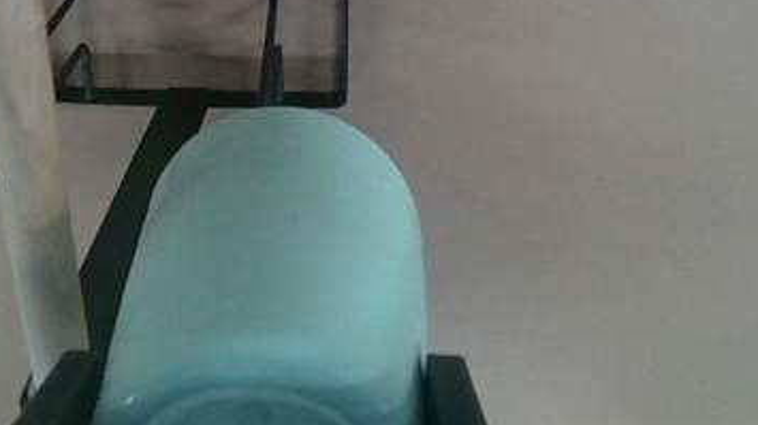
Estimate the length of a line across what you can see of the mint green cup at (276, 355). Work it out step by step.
Actual span ~ 5.5 cm
Opposite edges: (107, 355), (425, 355)
Span in pixels = 425 - 107 = 318 px
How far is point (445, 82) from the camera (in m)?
0.34
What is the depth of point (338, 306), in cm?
13.7
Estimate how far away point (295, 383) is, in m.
0.12
